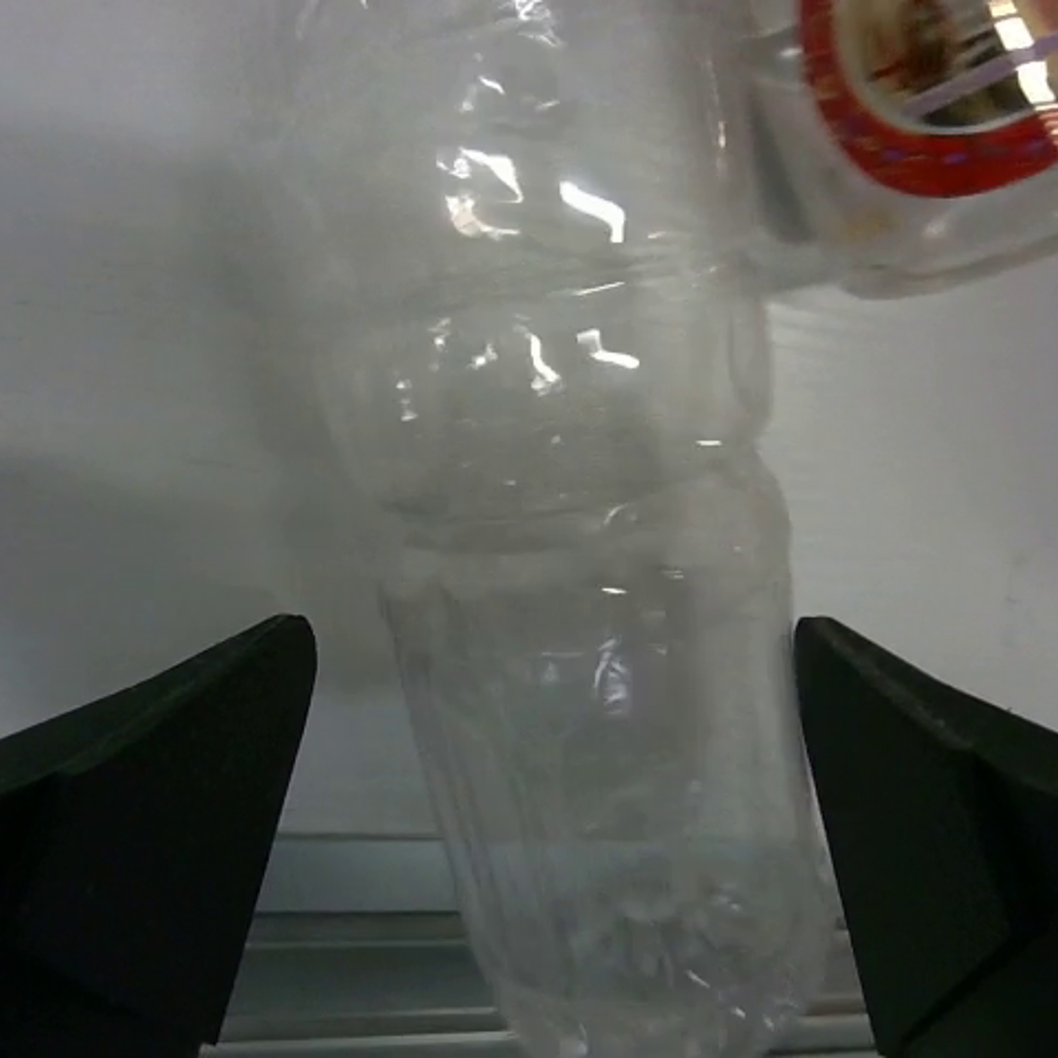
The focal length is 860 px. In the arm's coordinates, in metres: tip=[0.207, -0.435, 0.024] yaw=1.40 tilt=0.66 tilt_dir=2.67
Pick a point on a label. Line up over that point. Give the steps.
Label: pixel (946, 98)
Spot straight below the gripper: (546, 629)
Offset right in the image ≈ 0.044 m
Offset up in the image ≈ 0.080 m
Image right, in the arm's axes = (cos(yaw), sin(yaw)) = (cos(1.40), sin(1.40)) = (0.170, 0.985)
Image up, in the arm's axes = (-sin(yaw), cos(yaw)) = (-0.985, 0.170)
Move = offset right × image right + offset up × image up = 0.044 × (0.170, 0.985) + 0.080 × (-0.985, 0.170) = (-0.071, 0.057) m
New position = tip + move = (0.207, -0.435) + (-0.071, 0.057) = (0.136, -0.378) m
Length of the move = √((-0.071)² + 0.057²) = 0.091 m
Lined up already (within 0.02 m)? 0.091 ≥ 0.02, so no
